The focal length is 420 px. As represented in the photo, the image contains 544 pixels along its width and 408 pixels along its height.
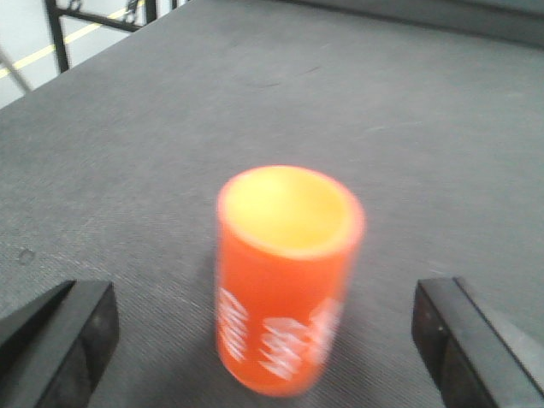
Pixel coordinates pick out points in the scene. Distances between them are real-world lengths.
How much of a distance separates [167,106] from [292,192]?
21.1 centimetres

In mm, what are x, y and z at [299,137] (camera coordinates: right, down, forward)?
(20, -47, 297)

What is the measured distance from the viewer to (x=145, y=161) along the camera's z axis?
10.10 inches

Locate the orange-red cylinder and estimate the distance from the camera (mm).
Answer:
(285, 281), 110 mm

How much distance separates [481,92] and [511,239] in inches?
7.60

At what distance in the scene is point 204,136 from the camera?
284mm

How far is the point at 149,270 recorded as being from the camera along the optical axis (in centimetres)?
19.6

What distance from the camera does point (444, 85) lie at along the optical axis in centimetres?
39.1

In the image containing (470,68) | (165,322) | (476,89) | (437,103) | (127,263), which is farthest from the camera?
(470,68)

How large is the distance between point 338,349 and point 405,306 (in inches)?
1.69

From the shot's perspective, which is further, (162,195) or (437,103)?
(437,103)

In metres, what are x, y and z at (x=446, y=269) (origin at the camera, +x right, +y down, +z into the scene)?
(0.090, 0.034, 0.223)

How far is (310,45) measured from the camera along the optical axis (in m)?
0.424

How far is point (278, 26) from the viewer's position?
1.488 feet

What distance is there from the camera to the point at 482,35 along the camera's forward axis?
0.501m

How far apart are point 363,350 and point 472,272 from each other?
0.082 metres

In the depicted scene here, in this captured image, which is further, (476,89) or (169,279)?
(476,89)

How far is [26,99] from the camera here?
292 millimetres
